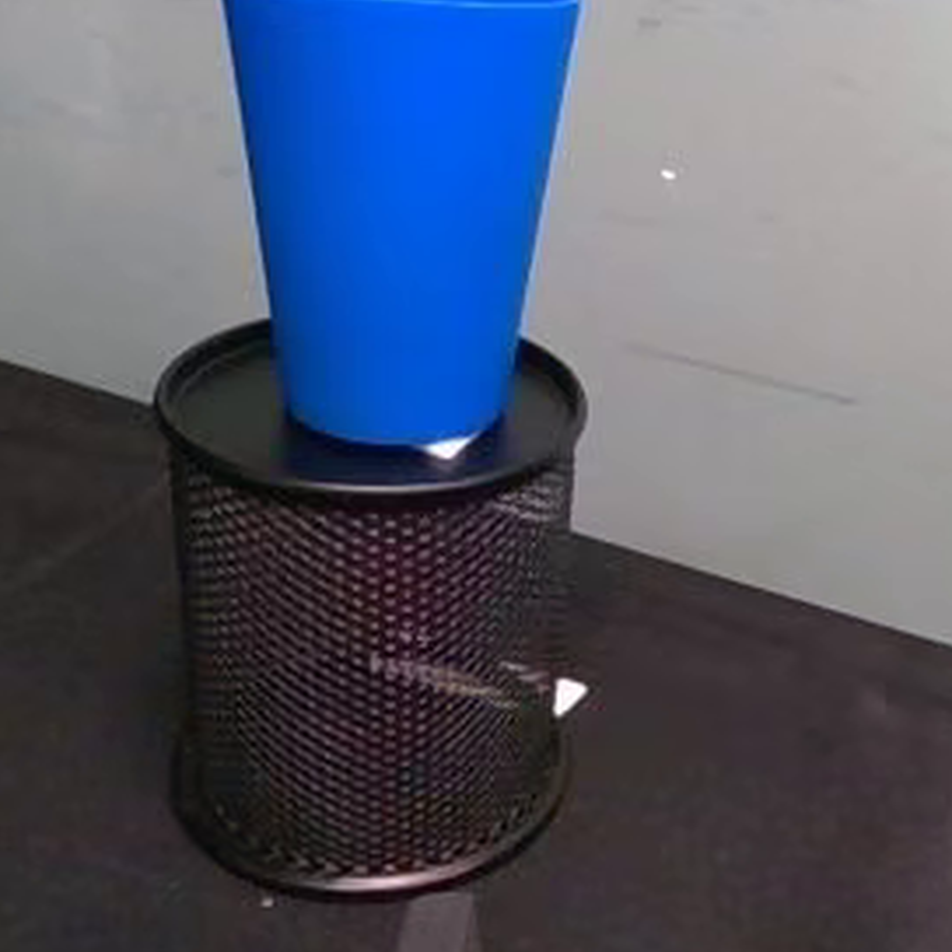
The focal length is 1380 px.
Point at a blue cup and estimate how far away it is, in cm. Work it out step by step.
Pixel: (400, 82)
Opposite edges: (257, 197), (540, 197)
Apparent span = 540 - 257 = 283 px
Real span ≈ 4.9 cm
Depth = focal length * real span / apparent span = 1380 * 4.9 / 283 = 23.9 cm
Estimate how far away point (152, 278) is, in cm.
80.9
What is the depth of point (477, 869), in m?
0.290
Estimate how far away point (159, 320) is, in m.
0.821
